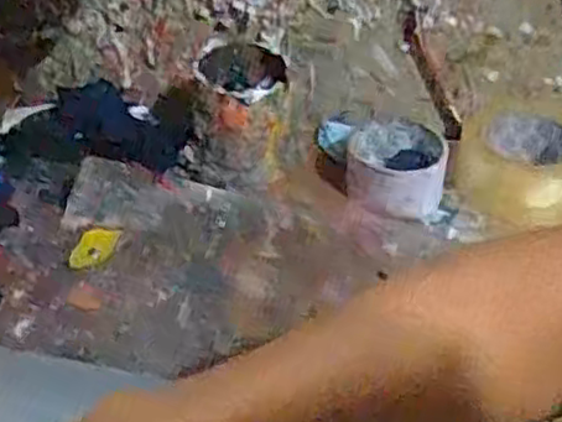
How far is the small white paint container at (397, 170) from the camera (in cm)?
71.3
